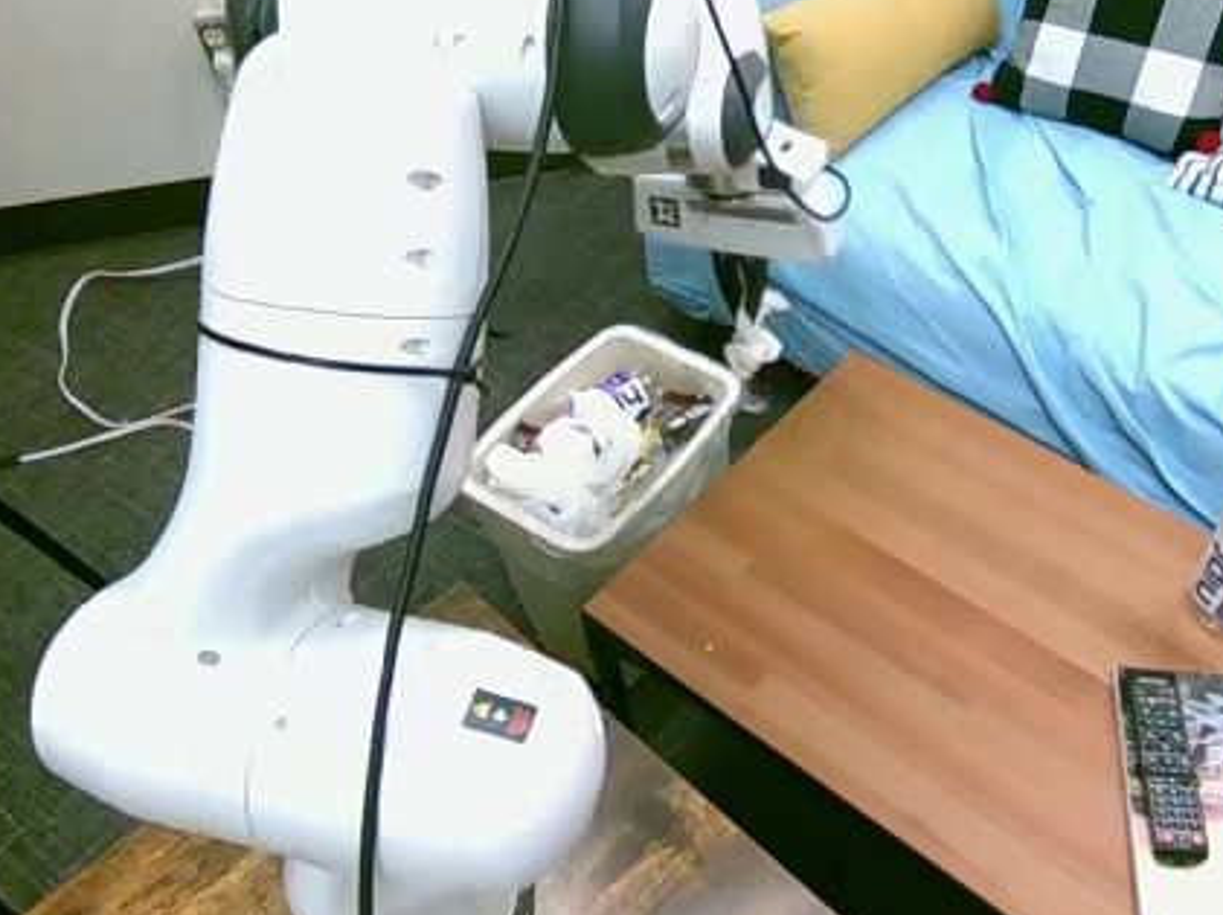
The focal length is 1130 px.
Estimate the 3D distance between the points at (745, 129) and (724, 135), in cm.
1.7
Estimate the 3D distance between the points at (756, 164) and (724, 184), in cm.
3.6
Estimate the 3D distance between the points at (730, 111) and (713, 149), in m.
0.033
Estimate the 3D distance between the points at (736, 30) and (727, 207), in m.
0.188
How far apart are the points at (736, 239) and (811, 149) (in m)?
0.114
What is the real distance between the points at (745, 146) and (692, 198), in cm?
18.1
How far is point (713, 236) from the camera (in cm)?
106.5
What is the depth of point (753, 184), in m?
0.987
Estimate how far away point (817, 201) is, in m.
0.995
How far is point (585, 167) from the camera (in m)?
0.899
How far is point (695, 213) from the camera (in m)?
1.057
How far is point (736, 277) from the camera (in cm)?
109.4
